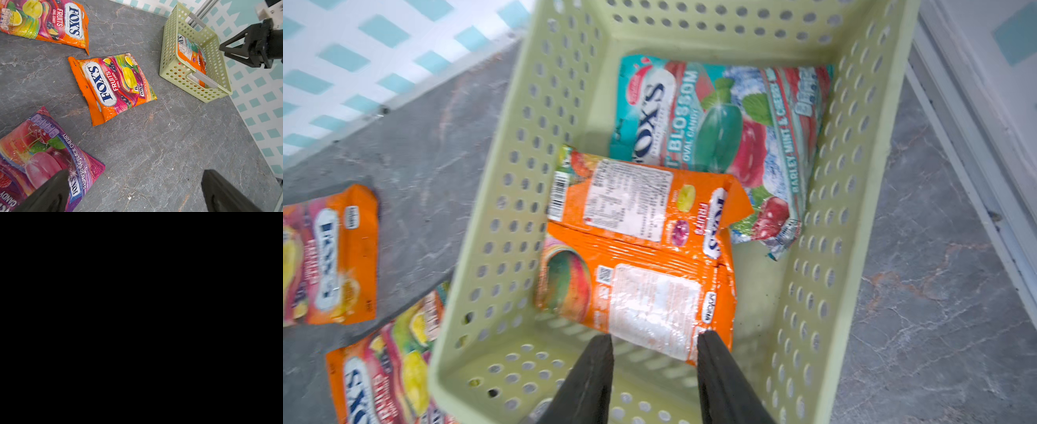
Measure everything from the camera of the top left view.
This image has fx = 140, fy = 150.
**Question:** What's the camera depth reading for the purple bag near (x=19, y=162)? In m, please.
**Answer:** approx. 0.161 m

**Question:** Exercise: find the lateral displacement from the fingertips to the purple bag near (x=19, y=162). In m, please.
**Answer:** left 0.133 m

